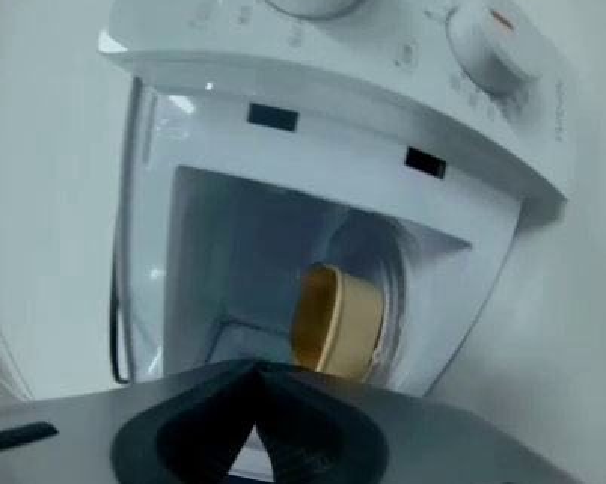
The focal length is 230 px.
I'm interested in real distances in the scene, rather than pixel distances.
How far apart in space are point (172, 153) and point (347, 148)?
93 mm

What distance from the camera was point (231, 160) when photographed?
116 mm

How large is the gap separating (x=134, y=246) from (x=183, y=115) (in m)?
0.085

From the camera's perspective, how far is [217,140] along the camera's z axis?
0.369 feet

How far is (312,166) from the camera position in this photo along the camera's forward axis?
0.392 ft

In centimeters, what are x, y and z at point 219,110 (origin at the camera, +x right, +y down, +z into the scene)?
(-4.3, -7.2, 10.8)

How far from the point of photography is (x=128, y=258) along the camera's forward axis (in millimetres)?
117

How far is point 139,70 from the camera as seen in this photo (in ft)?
0.284

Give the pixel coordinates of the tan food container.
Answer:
(339, 320)

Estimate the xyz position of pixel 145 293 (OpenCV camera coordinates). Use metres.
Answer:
(-0.104, 0.035, 0.127)

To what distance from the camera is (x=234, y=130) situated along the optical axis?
4.42 inches

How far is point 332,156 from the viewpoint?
0.391ft

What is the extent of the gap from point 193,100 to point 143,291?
0.411 ft

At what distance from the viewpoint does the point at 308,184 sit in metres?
0.121

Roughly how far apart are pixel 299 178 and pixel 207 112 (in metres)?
0.063
